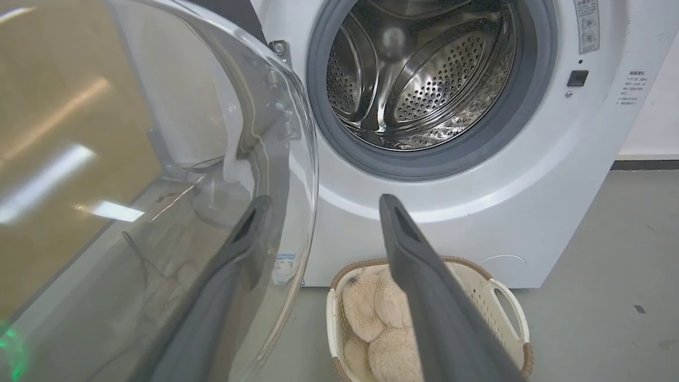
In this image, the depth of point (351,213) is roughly 0.522m.
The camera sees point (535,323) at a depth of 0.600m.
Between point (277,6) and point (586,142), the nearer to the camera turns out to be point (277,6).
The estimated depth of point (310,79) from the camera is 0.401m.
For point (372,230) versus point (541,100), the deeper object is point (372,230).
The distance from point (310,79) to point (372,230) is 0.292m.
